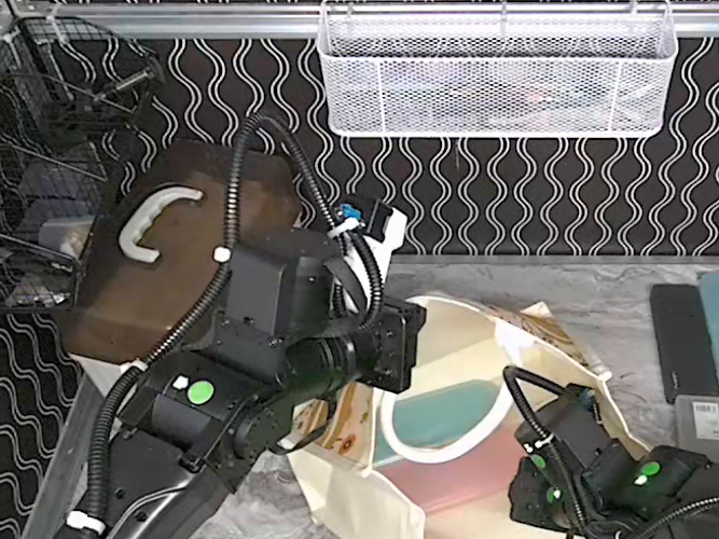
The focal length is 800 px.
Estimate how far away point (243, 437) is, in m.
0.48
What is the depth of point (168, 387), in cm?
48.5
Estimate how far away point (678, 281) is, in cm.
121.2
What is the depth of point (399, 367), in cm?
61.8
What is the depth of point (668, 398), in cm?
106.2
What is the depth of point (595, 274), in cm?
121.5
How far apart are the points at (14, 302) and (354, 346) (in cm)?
42.0
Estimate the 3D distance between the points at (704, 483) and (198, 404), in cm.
37.5
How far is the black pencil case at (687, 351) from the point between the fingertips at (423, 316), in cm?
53.0
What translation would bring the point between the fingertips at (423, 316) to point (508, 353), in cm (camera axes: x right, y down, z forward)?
7.6, 3.3, -0.8
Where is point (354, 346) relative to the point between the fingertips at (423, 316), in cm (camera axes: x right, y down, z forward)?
-4.4, 2.7, -12.2
